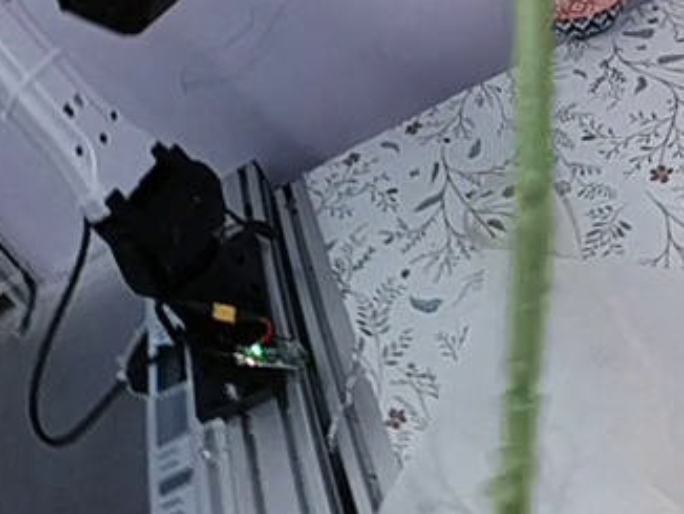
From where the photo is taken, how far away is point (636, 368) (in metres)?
0.37

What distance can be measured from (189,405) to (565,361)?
0.897ft

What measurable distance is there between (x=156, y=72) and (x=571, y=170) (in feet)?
1.32

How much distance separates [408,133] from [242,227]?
17.5 centimetres

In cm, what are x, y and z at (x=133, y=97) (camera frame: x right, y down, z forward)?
(-20.9, -15.4, 67.7)

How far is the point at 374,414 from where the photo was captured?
0.44m

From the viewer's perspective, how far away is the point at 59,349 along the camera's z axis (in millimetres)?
653

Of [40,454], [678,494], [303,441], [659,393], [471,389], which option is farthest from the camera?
[40,454]

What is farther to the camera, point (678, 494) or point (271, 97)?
point (271, 97)

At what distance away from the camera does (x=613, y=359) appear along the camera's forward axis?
0.38 metres

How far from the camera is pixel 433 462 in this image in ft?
1.28

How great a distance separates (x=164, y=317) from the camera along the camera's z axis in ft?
1.83

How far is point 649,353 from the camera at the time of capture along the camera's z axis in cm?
37.4

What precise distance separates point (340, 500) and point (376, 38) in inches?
18.06

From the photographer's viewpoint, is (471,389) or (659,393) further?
(471,389)

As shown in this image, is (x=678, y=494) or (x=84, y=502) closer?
(x=678, y=494)

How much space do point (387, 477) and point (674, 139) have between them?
0.32 meters

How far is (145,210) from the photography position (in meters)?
0.46

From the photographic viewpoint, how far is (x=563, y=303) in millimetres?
430

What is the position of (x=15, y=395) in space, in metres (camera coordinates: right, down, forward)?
(-0.315, 0.134, 0.633)

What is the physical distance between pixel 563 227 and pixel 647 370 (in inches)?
5.46

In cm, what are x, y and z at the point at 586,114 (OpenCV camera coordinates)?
(20.0, -11.7, 55.5)

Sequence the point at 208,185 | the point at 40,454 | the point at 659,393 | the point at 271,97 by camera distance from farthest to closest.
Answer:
1. the point at 271,97
2. the point at 40,454
3. the point at 208,185
4. the point at 659,393
